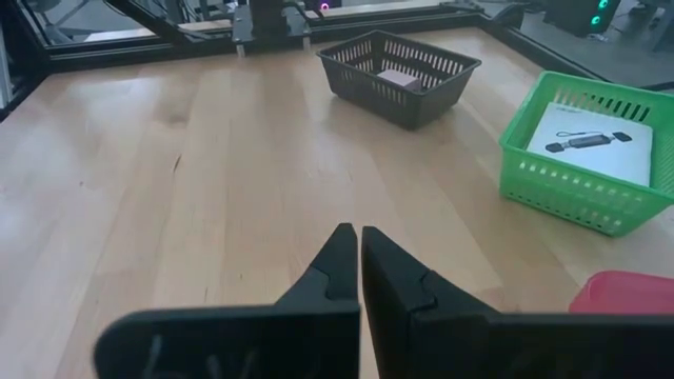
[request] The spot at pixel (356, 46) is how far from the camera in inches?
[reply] roughly 17.2 inches
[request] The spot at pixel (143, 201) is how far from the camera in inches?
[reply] roughly 12.0 inches
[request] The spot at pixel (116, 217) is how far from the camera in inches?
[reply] roughly 11.4 inches
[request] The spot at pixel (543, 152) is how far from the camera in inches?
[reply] roughly 11.1 inches
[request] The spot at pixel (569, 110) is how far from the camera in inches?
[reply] roughly 12.9 inches
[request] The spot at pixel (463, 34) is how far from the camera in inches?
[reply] roughly 23.3 inches
